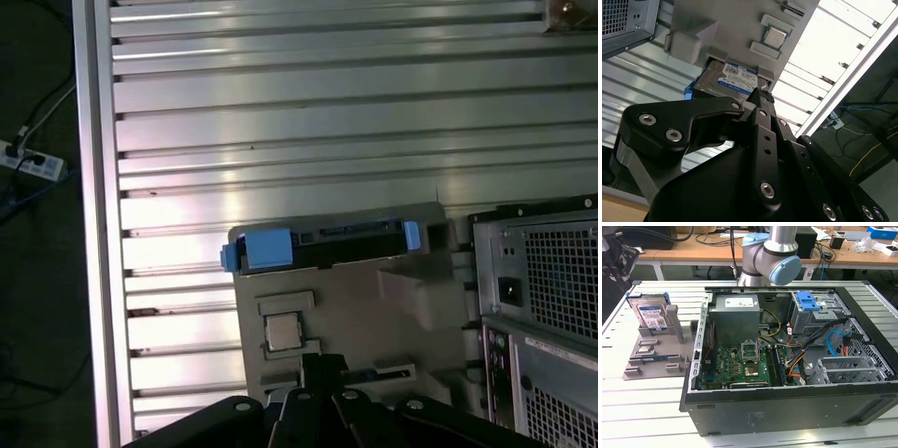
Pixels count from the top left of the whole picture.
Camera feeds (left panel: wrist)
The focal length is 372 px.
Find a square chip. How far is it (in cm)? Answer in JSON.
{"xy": [282, 330], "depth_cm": 35.4}
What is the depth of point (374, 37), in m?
0.387
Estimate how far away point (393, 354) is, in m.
0.365
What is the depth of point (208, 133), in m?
0.379
